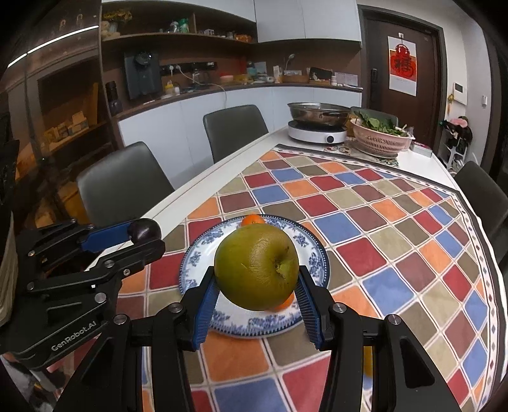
Query: How wide is the large green fruit where the fingers would close on it?
Result: 4.6 centimeters.
Query: Is the metal pot or is the large green fruit the farther one from the camera?
Result: The metal pot.
Query: Between the large green fruit seen at (256, 259) and the metal pot seen at (311, 113), how far is it?
Result: 70.2 centimeters.
